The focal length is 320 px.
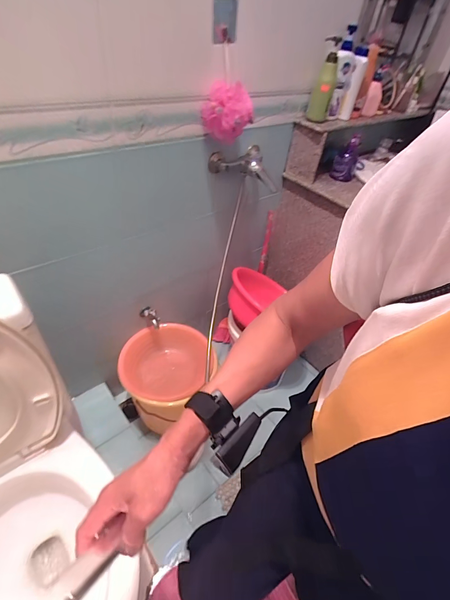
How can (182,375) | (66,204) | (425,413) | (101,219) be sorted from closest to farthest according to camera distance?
(425,413)
(66,204)
(101,219)
(182,375)

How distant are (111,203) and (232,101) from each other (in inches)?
17.09

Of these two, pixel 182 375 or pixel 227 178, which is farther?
pixel 182 375

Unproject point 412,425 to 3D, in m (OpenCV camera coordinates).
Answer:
(0.118, 0.079, 0.198)

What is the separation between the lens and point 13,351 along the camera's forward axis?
53.5 cm

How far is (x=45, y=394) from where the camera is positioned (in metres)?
0.612

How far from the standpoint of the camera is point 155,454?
1.052 ft

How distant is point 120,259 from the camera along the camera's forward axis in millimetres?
1130

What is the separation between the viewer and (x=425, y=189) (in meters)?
0.201

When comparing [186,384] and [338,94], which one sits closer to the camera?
[338,94]

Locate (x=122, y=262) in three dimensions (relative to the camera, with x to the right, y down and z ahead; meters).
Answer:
(-0.370, -0.134, 1.144)

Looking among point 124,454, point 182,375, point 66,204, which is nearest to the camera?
point 66,204

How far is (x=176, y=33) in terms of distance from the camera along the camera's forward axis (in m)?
0.610

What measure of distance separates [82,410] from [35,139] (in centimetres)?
91.8

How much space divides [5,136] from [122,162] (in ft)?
0.826

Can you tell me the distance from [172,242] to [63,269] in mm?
373

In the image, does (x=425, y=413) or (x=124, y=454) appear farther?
(x=124, y=454)

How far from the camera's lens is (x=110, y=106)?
0.696 metres

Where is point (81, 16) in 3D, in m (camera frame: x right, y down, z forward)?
(-0.292, -0.577, 0.644)

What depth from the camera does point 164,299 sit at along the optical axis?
4.420ft

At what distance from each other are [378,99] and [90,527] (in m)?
1.498

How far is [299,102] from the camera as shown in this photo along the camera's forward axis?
1064mm

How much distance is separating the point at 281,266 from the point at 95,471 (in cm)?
105.1
